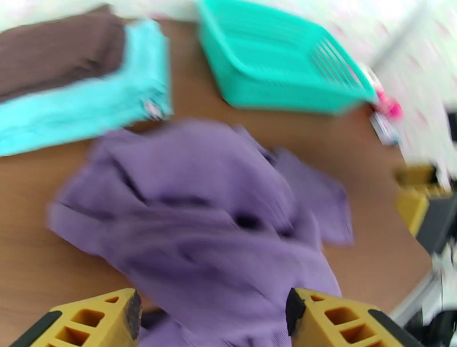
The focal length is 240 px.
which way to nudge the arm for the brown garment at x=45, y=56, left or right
left
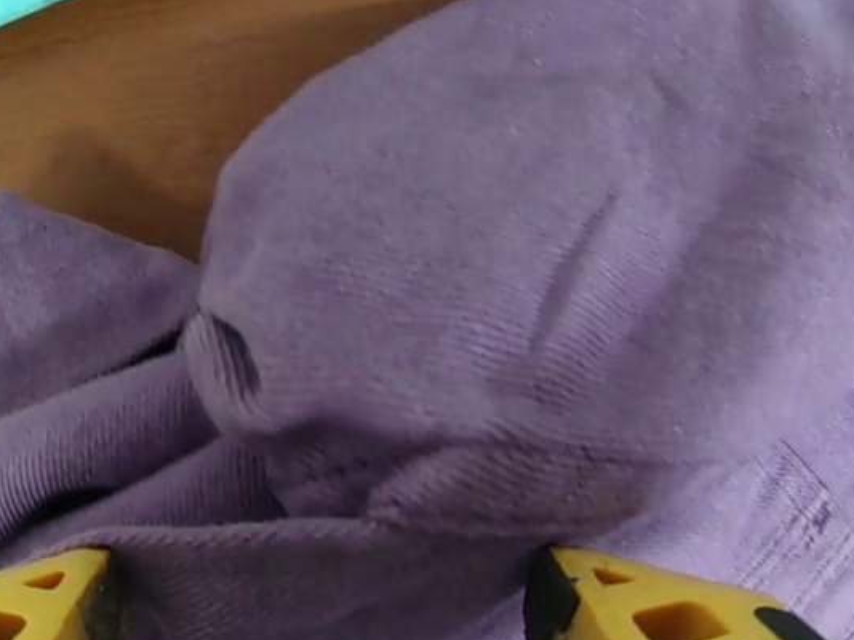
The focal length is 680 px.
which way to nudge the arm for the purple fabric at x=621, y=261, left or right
right
